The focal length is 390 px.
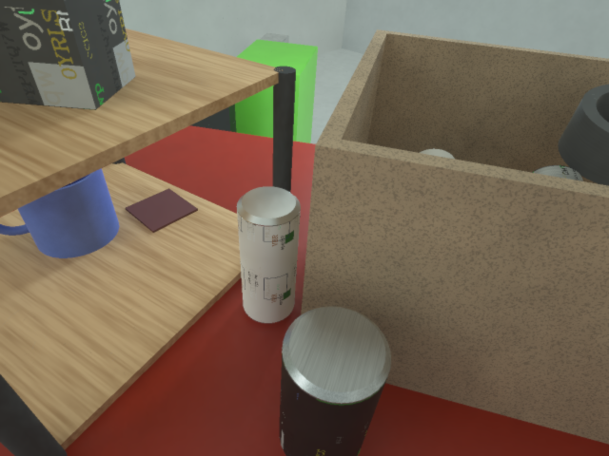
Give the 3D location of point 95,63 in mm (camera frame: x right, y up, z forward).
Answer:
(-140, 111, 260)

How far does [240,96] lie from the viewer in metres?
0.314

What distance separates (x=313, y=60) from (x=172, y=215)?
127.0 centimetres

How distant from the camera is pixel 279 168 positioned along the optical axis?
411 mm

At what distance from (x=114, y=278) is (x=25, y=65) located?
0.744ft

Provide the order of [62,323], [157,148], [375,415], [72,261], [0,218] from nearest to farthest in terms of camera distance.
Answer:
[375,415], [62,323], [72,261], [0,218], [157,148]

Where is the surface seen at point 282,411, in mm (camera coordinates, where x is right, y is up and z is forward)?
(-15, -126, 265)

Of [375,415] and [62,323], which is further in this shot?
[62,323]

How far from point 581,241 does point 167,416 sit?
0.317 meters

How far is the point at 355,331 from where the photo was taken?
0.241 m

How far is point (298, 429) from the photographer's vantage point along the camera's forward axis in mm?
247

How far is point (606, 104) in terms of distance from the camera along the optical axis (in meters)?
0.374

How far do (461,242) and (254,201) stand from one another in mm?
163

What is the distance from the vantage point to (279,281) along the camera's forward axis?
0.347 metres

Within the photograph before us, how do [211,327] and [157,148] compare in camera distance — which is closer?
[211,327]

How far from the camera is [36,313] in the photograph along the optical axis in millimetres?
370

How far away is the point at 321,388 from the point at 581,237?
0.540 ft

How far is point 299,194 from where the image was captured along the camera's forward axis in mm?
566

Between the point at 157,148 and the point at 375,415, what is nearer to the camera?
the point at 375,415

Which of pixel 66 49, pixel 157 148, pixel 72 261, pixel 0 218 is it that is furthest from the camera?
pixel 157 148

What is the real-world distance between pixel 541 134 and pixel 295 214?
33.6cm

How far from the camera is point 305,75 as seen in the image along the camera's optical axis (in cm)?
144.6

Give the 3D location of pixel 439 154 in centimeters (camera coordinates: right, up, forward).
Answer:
(15.3, 8.4, 43.8)
